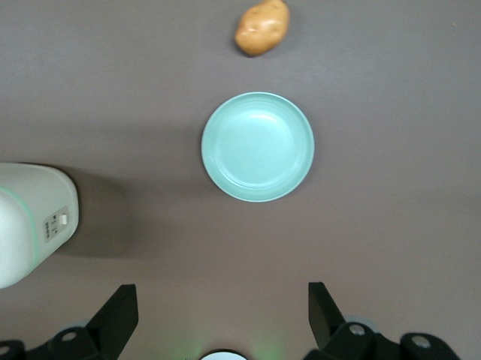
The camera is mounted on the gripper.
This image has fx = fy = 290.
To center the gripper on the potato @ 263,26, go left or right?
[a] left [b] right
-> [b] right
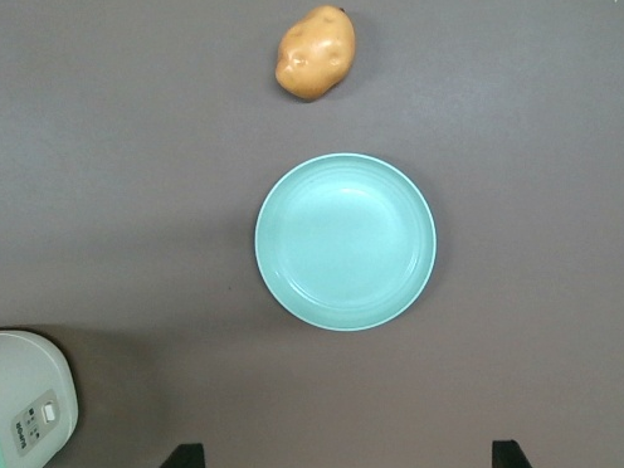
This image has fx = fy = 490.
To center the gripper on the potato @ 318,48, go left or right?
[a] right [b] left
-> [b] left
